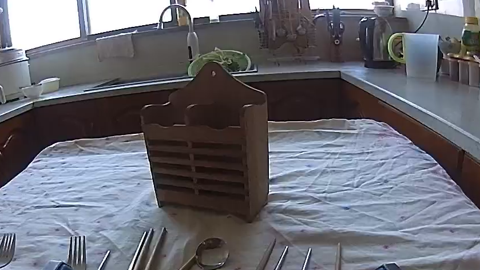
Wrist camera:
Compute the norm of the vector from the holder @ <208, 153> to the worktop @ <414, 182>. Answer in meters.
0.298 meters.
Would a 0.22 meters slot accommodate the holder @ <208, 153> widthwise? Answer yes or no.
Yes.
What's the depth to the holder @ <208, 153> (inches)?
16.4 inches.
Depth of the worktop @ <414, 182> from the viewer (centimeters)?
45.3 centimeters.
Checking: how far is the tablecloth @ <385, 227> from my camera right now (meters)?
0.367 meters.
